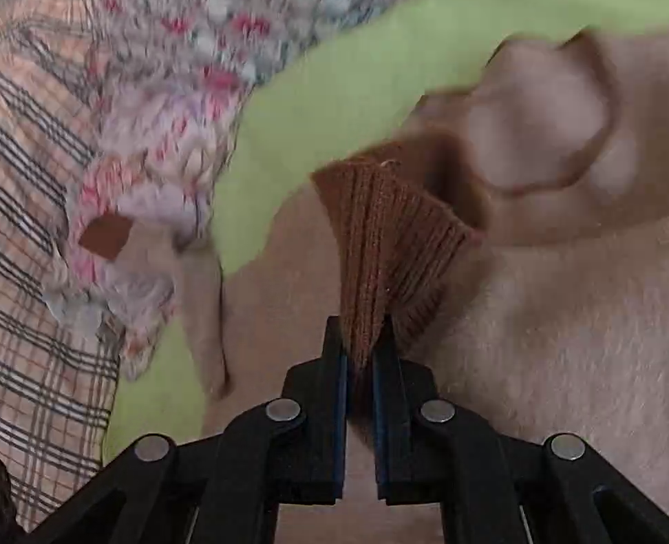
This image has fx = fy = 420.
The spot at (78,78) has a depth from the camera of 50.9 cm.
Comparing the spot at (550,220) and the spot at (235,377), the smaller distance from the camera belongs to the spot at (550,220).
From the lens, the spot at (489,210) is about 20.4 cm away.
